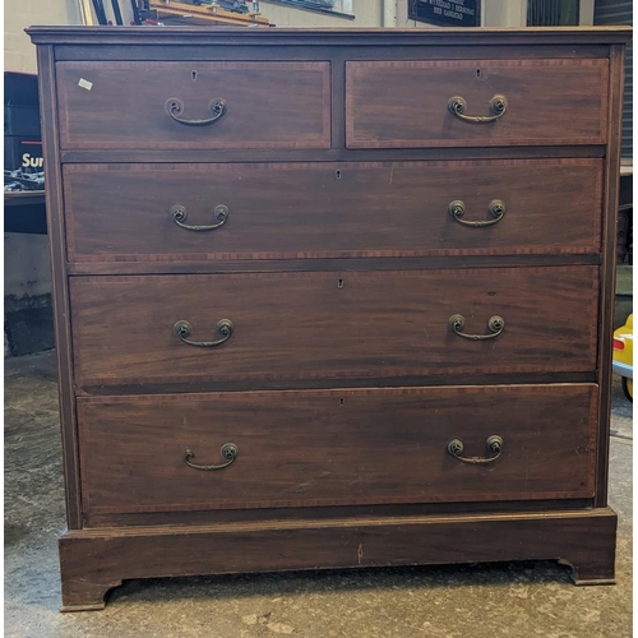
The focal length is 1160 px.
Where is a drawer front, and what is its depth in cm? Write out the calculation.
Pixel: (332, 209)
Edge pixels: (68, 213), (600, 206)
Span in pixels = sqrt((600 - 68)^2 + (213 - 206)^2) = 532 px
Physical span: about 101.7 cm
Distance = focal length * physical span / span in pixels = 1160 * 101.7 / 532 = 221.8 cm
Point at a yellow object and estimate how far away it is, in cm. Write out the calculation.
Pixel: (625, 355)
Edge pixels: (627, 318), (629, 400)
Span in pixels = sqrt((629 - 627)^2 + (400 - 318)^2) = 82 px
Physical span: about 24.4 cm
Distance = focal length * physical span / span in pixels = 1160 * 24.4 / 82 = 345.2 cm
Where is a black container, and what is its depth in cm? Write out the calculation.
Pixel: (22, 123)
Edge pixels: (19, 73), (24, 171)
Span in pixels = sqrt((24 - 19)^2 + (171 - 73)^2) = 98 px
Physical span: about 29.1 cm
Distance = focal length * physical span / span in pixels = 1160 * 29.1 / 98 = 344.4 cm
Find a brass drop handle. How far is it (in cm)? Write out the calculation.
Pixel: (188, 332)
Edge pixels: (174, 333), (231, 333)
Span in pixels = 231 - 174 = 57 px
Physical span: about 11.0 cm
Distance = focal length * physical span / span in pixels = 1160 * 11.0 / 57 = 223.9 cm
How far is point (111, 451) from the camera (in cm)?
224.5
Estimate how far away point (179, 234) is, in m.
2.197
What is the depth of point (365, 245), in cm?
222.2
